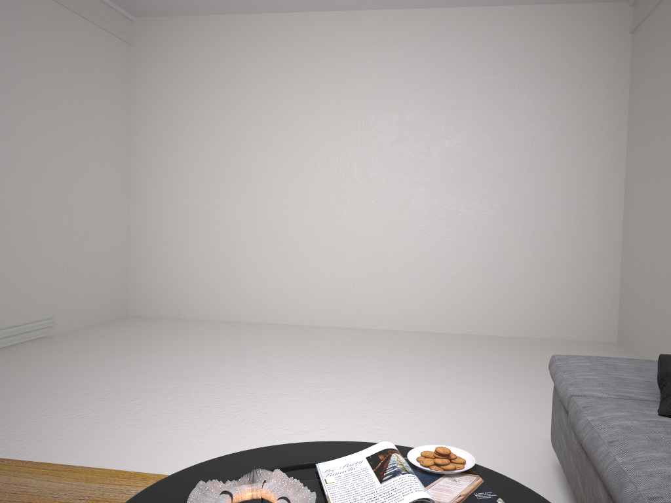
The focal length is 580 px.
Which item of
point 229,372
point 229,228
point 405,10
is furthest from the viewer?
point 229,228

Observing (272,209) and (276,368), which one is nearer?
(276,368)

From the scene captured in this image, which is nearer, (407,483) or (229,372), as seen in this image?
(407,483)

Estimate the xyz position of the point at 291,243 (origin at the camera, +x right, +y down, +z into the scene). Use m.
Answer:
(-0.69, -0.09, 6.04)

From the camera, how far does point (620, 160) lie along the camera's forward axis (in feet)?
18.0

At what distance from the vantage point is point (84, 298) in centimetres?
559

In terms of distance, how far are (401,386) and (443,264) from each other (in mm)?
2195

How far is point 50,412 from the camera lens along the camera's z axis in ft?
10.2

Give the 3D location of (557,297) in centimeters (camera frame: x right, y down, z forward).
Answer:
(193, 44, 564)

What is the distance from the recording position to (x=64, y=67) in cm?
519

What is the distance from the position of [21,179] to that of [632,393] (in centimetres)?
469

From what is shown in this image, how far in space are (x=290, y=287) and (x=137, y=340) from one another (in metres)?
1.63

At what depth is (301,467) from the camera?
1.42 meters

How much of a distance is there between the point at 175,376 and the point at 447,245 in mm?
2971

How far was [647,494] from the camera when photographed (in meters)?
1.35

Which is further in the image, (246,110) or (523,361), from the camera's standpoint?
(246,110)

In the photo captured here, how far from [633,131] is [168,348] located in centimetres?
452

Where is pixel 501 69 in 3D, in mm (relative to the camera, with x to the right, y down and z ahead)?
(1387, -1772, 5638)

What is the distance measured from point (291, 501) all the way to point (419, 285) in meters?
4.73

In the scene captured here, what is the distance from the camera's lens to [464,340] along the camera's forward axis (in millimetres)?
5431

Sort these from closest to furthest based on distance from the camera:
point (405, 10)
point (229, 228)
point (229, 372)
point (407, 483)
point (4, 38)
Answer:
point (407, 483) < point (229, 372) < point (4, 38) < point (405, 10) < point (229, 228)

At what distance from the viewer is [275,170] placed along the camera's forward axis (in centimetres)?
604

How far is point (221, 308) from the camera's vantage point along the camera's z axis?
20.3ft
